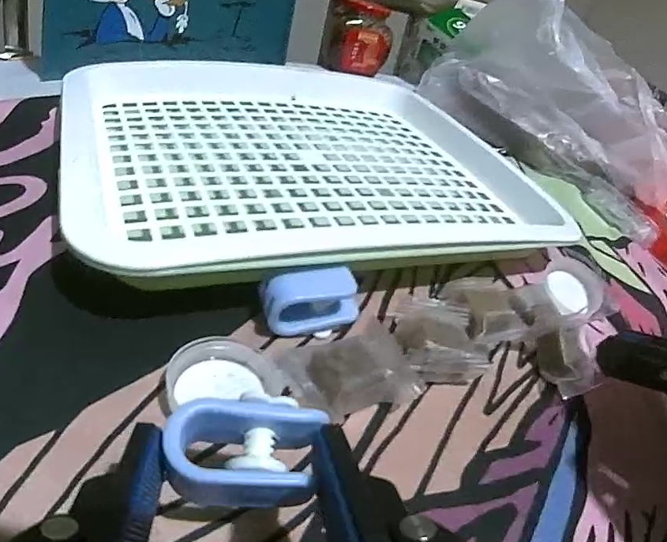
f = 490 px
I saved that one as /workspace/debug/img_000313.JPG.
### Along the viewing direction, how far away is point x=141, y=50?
42.5 centimeters

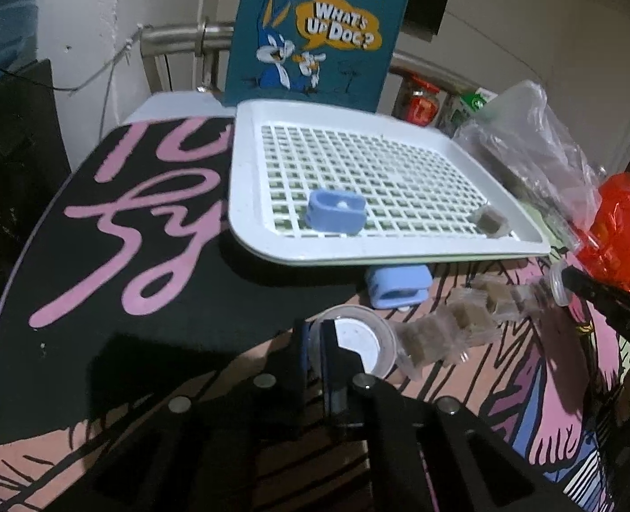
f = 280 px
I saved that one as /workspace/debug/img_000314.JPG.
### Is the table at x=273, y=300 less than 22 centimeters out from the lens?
Yes

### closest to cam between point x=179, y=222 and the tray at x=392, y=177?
Point x=179, y=222

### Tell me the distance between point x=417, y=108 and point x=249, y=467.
59.0 centimeters

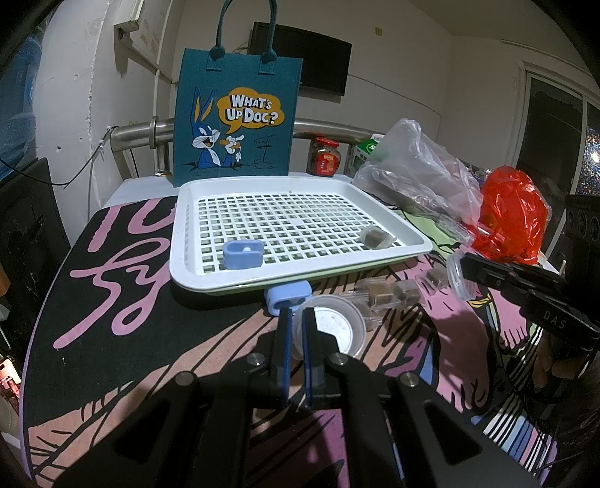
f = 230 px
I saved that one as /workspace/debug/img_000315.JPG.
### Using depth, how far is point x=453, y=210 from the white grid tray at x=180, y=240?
50.1 centimeters

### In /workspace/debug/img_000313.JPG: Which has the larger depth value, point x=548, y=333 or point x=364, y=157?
Point x=364, y=157

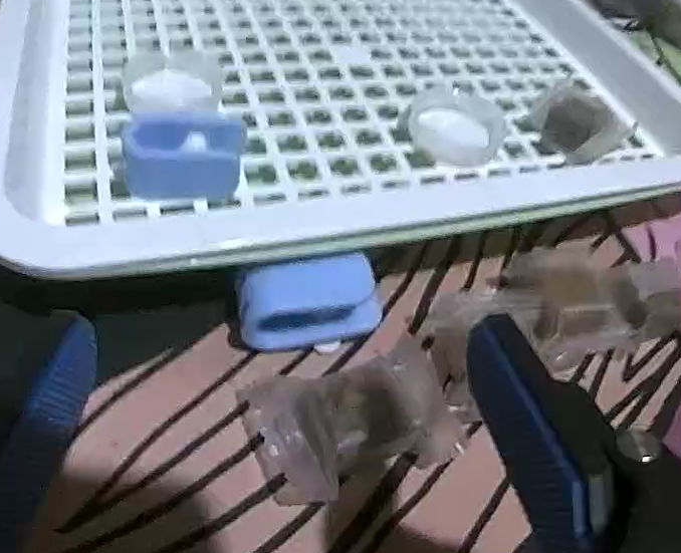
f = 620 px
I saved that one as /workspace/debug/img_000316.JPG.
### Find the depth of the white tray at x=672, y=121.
27.4 centimeters

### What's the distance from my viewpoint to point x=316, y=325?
17.9 centimeters

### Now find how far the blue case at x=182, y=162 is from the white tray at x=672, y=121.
23.9 centimeters

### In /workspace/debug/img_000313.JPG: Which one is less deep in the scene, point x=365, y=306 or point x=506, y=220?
Point x=365, y=306

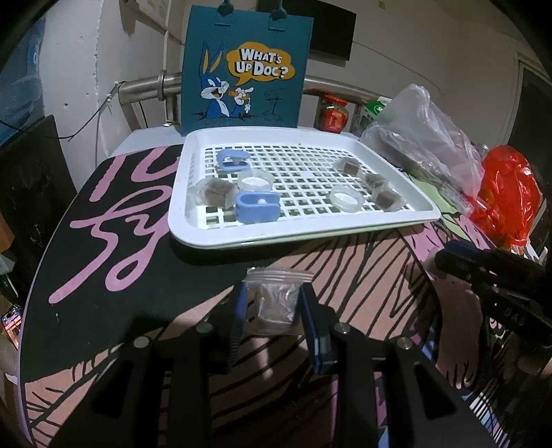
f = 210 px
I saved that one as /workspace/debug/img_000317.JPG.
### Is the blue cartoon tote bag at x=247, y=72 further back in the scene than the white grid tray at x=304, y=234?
Yes

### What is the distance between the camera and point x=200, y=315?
13.4 centimeters

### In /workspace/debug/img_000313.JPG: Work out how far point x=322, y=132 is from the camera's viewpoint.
36.8 centimeters

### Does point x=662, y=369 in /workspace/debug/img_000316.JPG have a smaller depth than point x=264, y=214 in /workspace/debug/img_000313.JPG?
Yes

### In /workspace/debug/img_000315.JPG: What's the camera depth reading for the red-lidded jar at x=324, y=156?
55.9 centimeters

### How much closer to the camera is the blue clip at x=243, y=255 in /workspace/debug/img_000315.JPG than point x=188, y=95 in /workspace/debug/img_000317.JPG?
12.3 centimeters

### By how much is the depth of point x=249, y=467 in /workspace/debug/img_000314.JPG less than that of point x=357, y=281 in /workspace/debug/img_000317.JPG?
12.3 centimeters

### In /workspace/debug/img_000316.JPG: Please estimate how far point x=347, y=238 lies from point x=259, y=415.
5.5 centimeters

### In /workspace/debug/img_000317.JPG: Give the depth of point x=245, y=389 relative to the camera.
10.1 centimeters

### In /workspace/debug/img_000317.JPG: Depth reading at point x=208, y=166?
26.1 centimeters

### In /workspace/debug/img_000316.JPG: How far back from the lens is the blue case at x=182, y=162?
18.6 centimeters

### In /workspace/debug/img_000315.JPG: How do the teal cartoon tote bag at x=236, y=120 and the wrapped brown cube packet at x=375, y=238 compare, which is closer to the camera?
The wrapped brown cube packet

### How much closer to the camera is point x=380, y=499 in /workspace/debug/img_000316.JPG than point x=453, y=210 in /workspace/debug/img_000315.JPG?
24.7 centimeters

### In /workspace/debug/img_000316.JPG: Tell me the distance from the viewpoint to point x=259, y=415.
16.1 centimeters

